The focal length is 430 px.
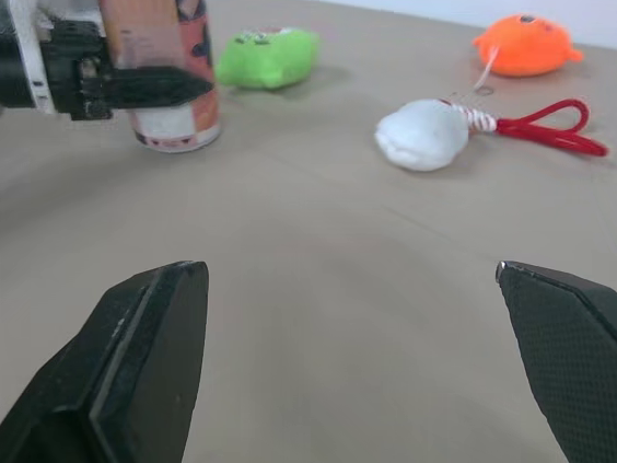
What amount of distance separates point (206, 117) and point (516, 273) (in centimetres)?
29.5

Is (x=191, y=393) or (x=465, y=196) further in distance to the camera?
(x=465, y=196)

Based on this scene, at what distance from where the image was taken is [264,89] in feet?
1.398

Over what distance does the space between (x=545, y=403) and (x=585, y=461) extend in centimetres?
1.3

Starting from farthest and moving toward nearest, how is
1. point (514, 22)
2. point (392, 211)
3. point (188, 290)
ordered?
point (514, 22), point (392, 211), point (188, 290)

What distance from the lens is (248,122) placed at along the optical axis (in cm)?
37.9

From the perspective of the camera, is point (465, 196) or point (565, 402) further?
point (465, 196)

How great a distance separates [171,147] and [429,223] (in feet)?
0.678

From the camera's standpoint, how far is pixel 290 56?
401mm

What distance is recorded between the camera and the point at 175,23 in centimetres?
28.9

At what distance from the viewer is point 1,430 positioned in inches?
2.15

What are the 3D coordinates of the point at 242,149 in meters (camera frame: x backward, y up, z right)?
(-0.343, 0.065, -0.052)

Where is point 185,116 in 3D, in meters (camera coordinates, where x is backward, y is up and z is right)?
(-0.326, 0.087, -0.093)

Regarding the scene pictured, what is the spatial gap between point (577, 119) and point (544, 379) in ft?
1.054

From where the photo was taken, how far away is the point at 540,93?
37.6 cm

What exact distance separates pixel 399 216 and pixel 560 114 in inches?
7.31

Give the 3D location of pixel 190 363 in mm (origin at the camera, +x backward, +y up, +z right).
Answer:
(-81, -25, -22)

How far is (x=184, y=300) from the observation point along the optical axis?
3.11 inches

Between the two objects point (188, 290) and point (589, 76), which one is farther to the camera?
point (589, 76)

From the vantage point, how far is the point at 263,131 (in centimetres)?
36.3

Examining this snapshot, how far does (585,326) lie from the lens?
0.226ft

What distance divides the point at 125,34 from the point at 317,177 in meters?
0.157

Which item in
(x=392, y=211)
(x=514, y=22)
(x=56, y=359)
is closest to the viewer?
(x=56, y=359)
